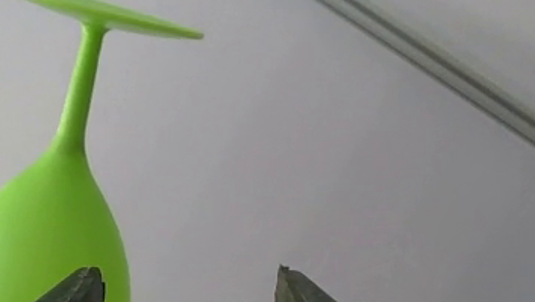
What about the stem at (71, 134), within 4 centimetres of the jaw tips?

no

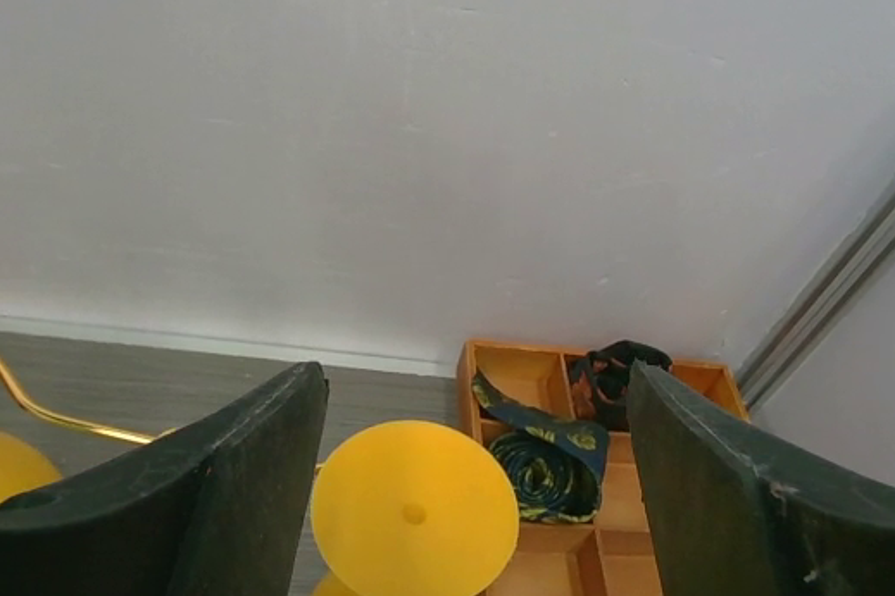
What about the brown compartmented tray at (580, 583), within 89 centimetres of the jaw tips?

yes

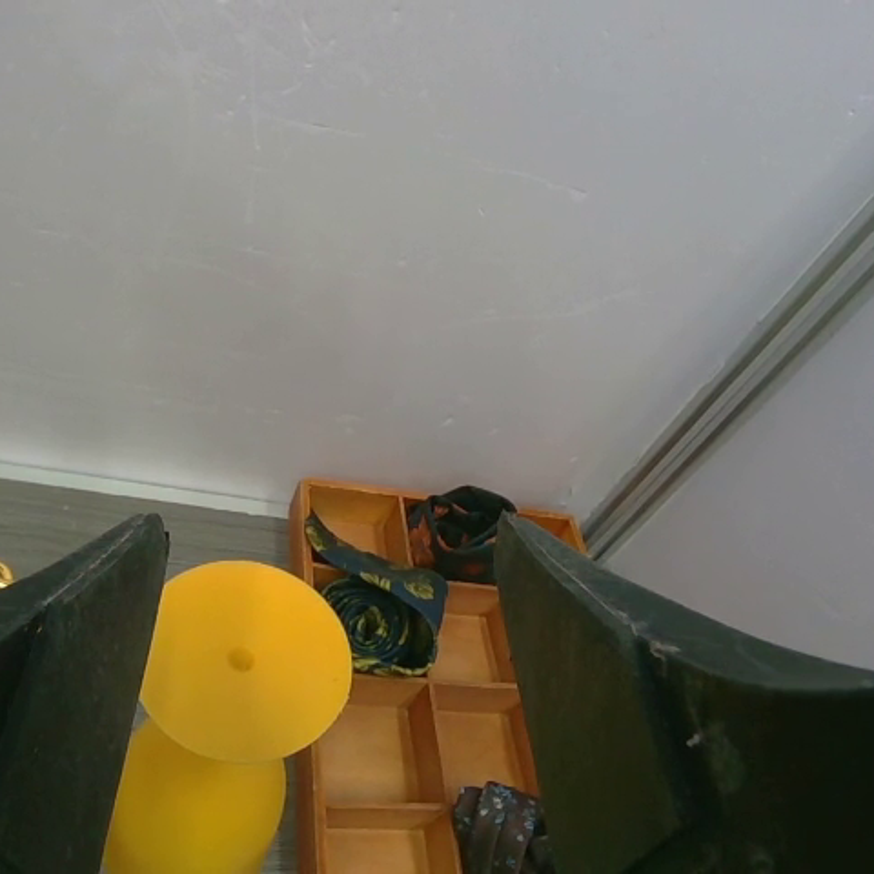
What about the brown compartmented wooden tray at (381, 778), within 70 centimetres of the jaw tips?

yes

